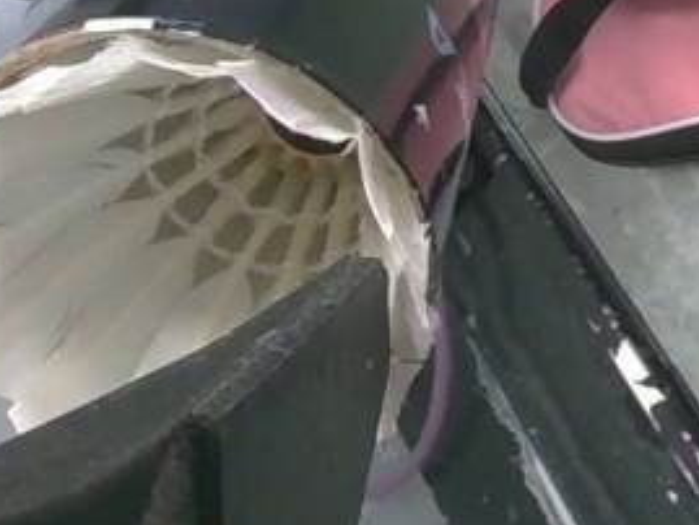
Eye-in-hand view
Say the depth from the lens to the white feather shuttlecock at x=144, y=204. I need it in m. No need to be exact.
I'd estimate 0.17 meters.
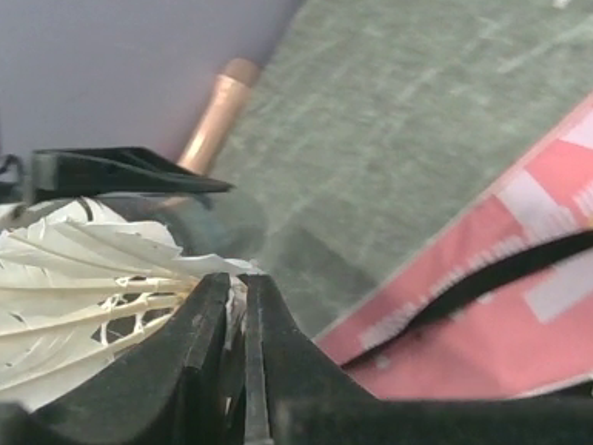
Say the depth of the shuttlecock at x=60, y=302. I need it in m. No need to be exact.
I'd estimate 0.20 meters.
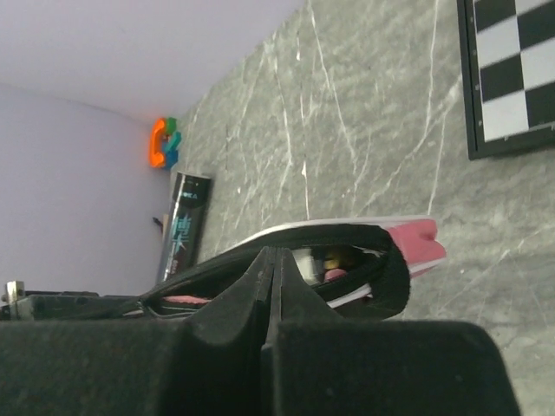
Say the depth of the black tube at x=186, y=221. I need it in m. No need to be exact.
I'd estimate 0.76 meters.
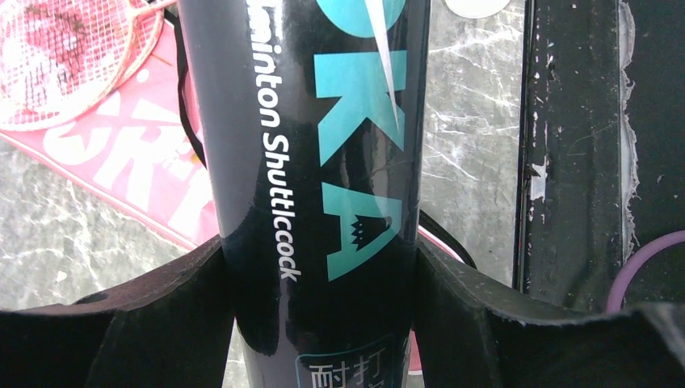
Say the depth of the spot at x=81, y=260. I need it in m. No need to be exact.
I'd estimate 0.36 meters.
